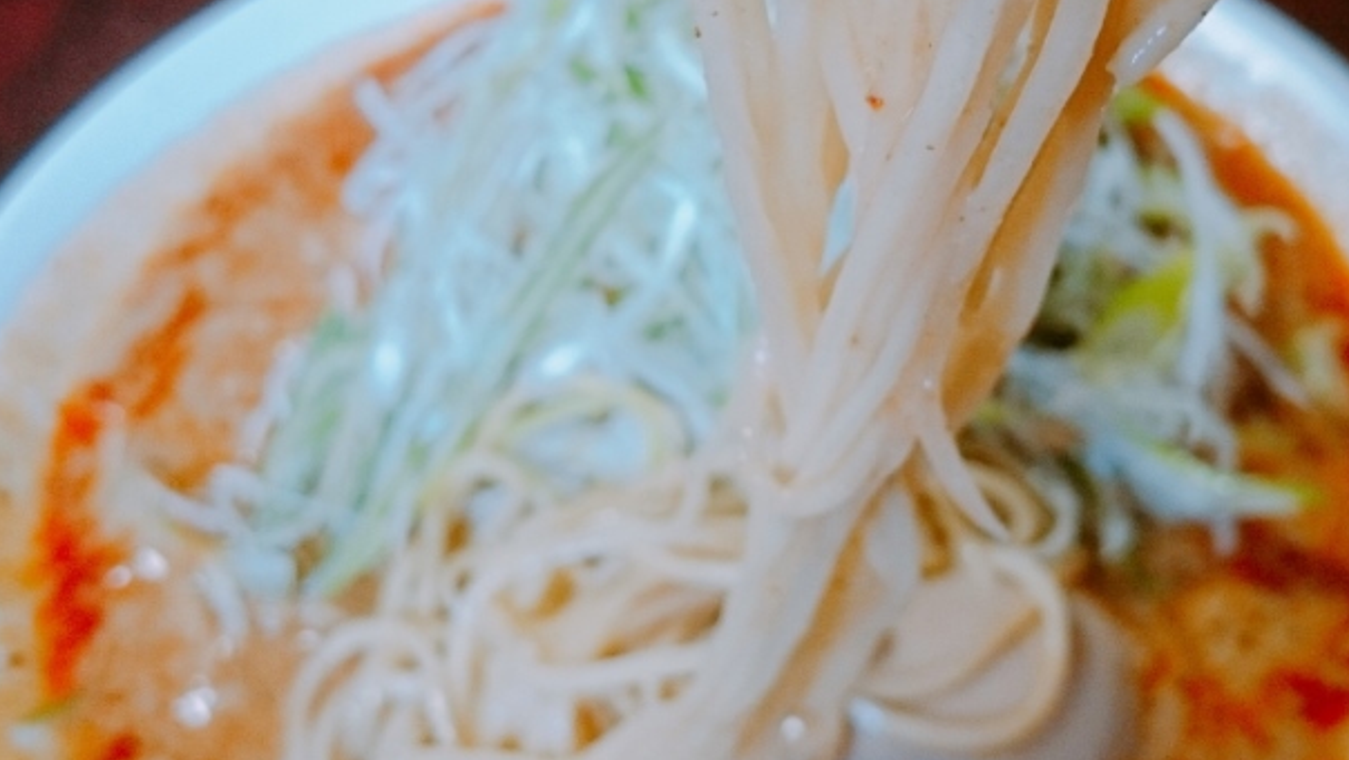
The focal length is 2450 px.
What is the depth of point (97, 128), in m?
0.33
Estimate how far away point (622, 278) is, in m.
0.32
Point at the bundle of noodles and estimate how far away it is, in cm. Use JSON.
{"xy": [869, 238], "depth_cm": 22.0}
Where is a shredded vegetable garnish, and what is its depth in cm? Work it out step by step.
Location: (646, 280)
Edge pixels: (360, 253), (1298, 352)
Size in pixels = √((1298 - 360)² + (352 - 253)²) = 943 px
Real size ≈ 12.2 cm
Depth = focal length · real size / size in pixels = 2450 · 12.2 / 943 = 31.7 cm
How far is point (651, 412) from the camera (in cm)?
30.3
